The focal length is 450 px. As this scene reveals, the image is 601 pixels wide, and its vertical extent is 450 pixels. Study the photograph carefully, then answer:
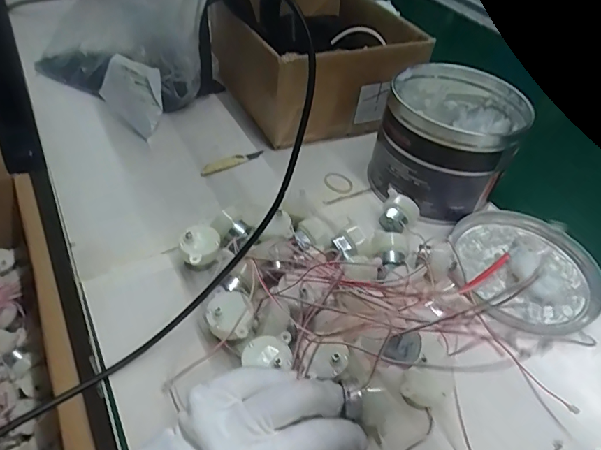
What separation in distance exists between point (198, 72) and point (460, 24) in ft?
3.530

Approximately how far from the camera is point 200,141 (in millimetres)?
503

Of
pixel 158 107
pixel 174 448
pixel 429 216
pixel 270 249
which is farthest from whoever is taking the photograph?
pixel 158 107

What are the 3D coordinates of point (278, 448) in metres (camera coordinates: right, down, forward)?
(-0.011, 0.115, 0.229)

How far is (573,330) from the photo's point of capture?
353 mm

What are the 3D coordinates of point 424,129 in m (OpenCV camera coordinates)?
(0.112, -0.086, 0.401)

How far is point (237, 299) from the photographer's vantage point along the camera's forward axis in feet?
1.035

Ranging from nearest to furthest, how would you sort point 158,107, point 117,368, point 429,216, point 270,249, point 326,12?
point 117,368 < point 270,249 < point 429,216 < point 158,107 < point 326,12

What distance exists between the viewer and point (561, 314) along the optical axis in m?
0.362

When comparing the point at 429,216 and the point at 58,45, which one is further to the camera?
the point at 58,45

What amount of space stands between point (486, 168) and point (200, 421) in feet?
1.010

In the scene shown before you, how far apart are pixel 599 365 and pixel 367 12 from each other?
1.477 feet

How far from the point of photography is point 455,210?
0.414m

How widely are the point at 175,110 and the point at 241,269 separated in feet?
0.878

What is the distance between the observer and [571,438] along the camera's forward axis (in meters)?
0.289

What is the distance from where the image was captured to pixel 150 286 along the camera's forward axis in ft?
1.132

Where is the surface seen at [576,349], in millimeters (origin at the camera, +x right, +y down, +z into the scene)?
(210, 95, 339)

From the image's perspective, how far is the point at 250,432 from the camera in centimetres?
23.0

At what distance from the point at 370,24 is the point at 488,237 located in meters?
0.301

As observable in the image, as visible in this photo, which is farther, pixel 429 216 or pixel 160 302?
pixel 429 216

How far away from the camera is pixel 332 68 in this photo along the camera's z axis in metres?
0.435

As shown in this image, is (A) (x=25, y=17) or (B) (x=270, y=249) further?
(A) (x=25, y=17)

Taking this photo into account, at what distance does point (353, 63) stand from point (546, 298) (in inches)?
10.99
